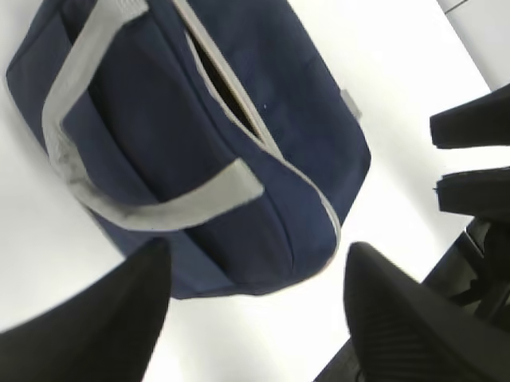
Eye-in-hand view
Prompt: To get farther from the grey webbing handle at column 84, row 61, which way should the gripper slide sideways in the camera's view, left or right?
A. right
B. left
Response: A

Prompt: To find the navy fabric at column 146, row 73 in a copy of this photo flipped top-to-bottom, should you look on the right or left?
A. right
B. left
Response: B

